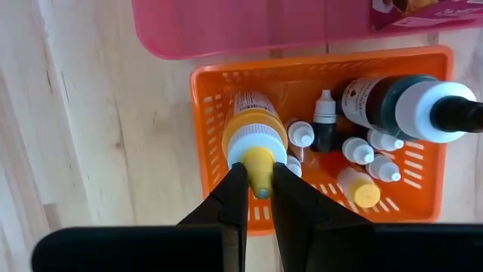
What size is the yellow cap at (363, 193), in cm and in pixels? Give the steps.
Physical size ≈ 1.7 cm
Opposite edges: (355, 202), (374, 183)
Apparent size = sqrt((374 - 355)^2 + (202 - 183)^2) = 27 px
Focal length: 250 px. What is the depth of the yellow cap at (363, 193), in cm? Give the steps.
Depth = focal length * physical size / apparent size = 250 * 1.7 / 27 = 15.7 cm
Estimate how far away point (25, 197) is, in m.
0.226
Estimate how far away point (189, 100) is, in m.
0.204
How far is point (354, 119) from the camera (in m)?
0.165
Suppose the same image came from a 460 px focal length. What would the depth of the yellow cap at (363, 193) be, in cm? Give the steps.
Depth = focal length * physical size / apparent size = 460 * 1.7 / 27 = 29.0 cm
